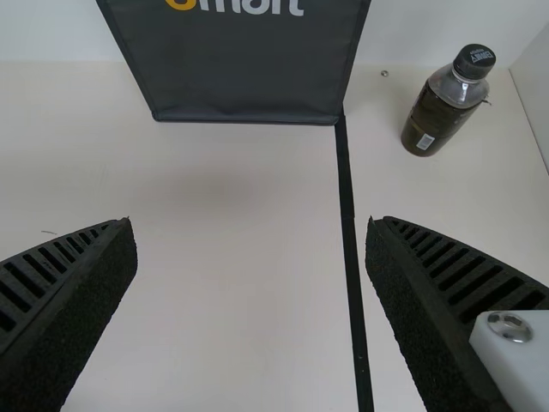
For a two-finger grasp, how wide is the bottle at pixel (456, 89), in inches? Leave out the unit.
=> 2.7
